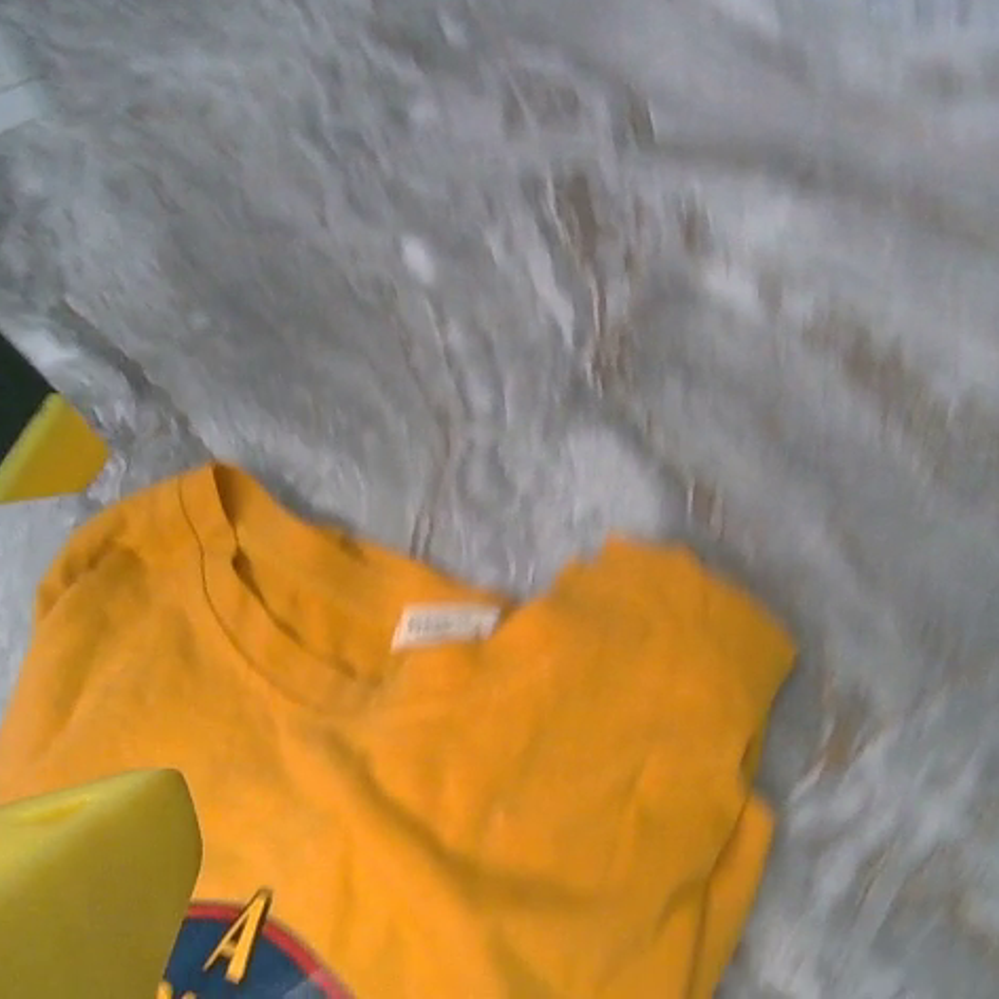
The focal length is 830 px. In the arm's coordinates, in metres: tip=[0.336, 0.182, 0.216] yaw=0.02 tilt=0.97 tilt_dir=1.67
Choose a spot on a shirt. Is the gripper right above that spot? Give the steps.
Shirt: pixel (406, 788)
Going straight down, the gripper lands at: (683, 900)
Error right in the picture ~ -0.081 m
Error up in the picture ~ 0.033 m
Picture right, in the arm's axes = (cos(yaw), sin(yaw)) = (cos(0.02), sin(0.02)) = (1.000, 0.020)
Picture up, in the arm's axes = (-sin(yaw), cos(yaw)) = (-0.020, 1.000)
Move = error right * picture right + error up * picture up = -0.081 * (1.000, 0.020) + 0.033 * (-0.020, 1.000) = (-0.082, 0.031) m
Target = tip + move = (0.336, 0.182) + (-0.082, 0.031) = (0.254, 0.213) m
Length of the move = sqrt((-0.082)**2 + 0.031**2) = 0.088 m
Lined up (within 0.02 m)? 0.088 >= 0.02, so no
